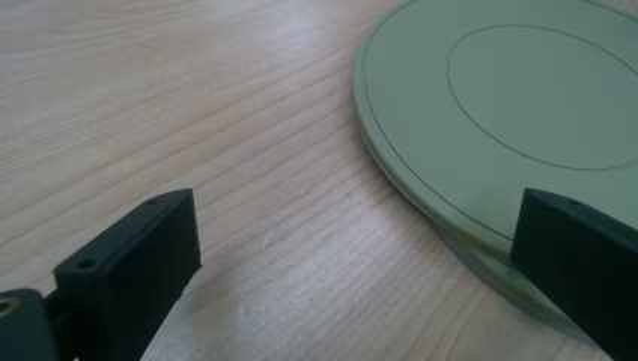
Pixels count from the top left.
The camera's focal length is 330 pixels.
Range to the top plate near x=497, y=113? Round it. approx. 13cm
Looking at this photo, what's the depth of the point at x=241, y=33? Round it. approx. 17cm
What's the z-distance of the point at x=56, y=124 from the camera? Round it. approx. 14cm
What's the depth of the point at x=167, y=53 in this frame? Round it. approx. 16cm
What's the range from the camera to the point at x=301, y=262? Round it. approx. 11cm
